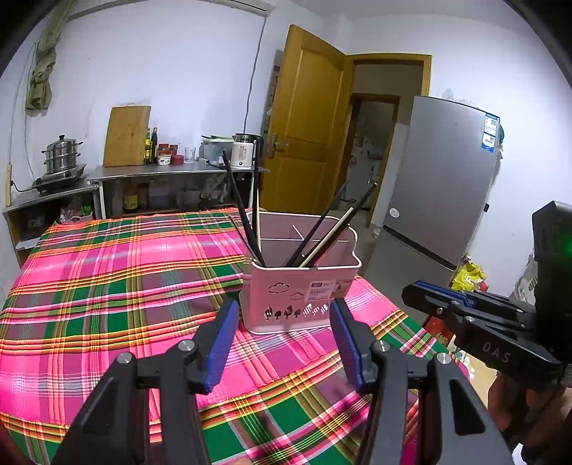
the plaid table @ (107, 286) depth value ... 28.1 cm
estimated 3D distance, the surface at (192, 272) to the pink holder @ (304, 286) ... 21.5 cm
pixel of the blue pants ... Blue pants not visible
